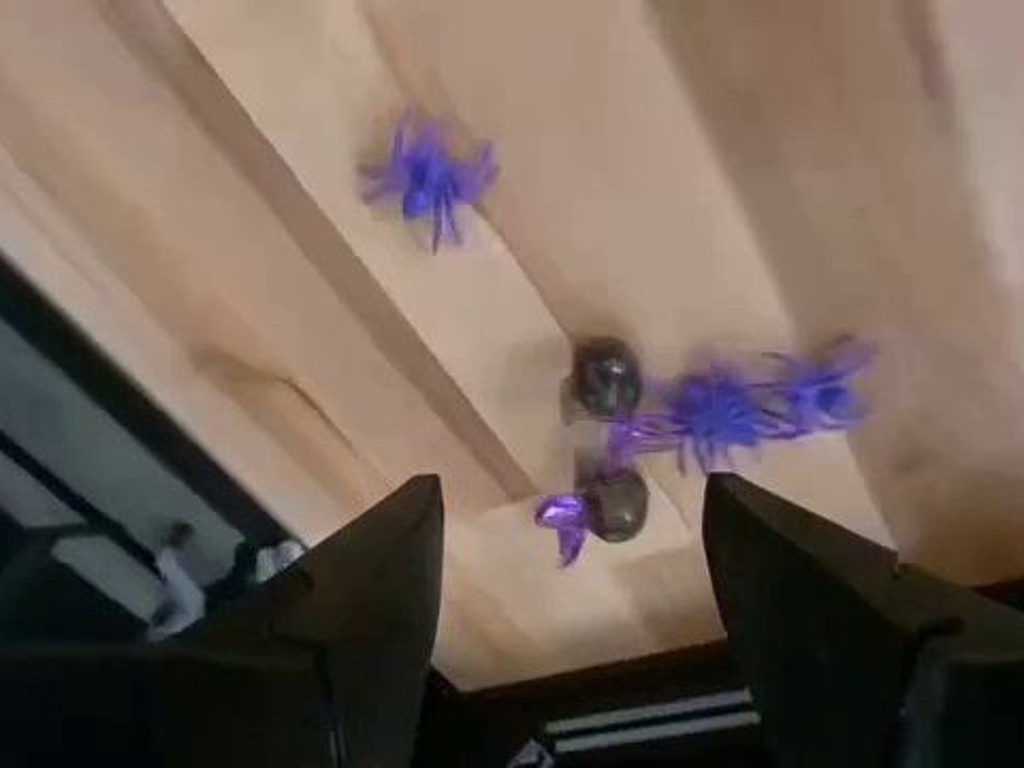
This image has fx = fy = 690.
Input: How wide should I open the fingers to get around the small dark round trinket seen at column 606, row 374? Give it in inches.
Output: 0.7in or so.
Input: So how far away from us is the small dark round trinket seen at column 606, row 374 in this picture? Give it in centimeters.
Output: 18.0cm from the camera.
